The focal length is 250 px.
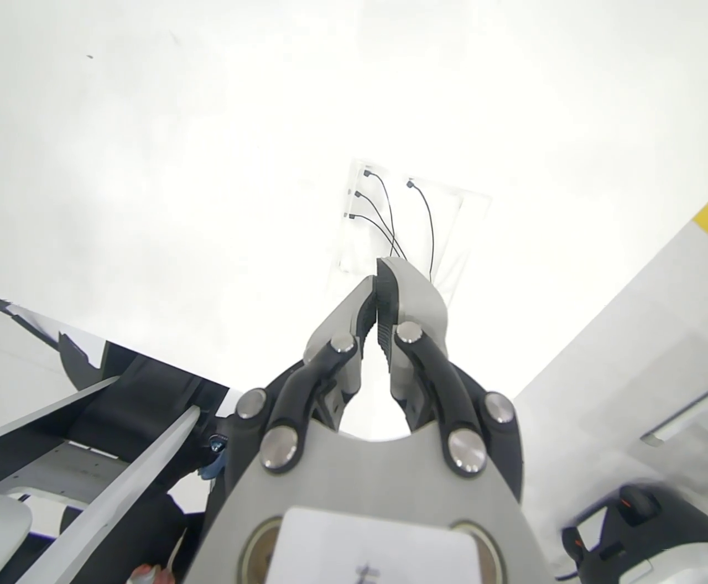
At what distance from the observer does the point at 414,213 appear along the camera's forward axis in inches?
7.93

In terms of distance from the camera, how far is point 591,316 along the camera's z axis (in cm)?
23.5

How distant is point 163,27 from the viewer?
159 millimetres

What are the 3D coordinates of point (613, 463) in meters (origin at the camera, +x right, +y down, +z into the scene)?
(1.249, 0.997, 1.294)

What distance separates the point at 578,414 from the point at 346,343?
1.599 meters

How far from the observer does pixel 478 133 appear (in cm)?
18.1

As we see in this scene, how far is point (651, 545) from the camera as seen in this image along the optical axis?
1176mm

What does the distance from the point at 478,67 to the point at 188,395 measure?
86.2cm

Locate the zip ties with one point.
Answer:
(392, 230)

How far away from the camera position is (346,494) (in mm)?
51

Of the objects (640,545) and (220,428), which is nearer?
(220,428)

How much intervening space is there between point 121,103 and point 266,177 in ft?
0.347

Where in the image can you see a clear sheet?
(470, 218)

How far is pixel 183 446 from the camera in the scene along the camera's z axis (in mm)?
692

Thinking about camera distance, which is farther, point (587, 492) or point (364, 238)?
point (587, 492)

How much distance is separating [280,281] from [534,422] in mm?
1471

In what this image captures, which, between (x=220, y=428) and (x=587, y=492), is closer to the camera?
(x=220, y=428)

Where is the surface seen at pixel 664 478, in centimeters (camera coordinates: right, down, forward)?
(159.2, 112.7, 133.9)

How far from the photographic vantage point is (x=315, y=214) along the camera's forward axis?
0.660 feet
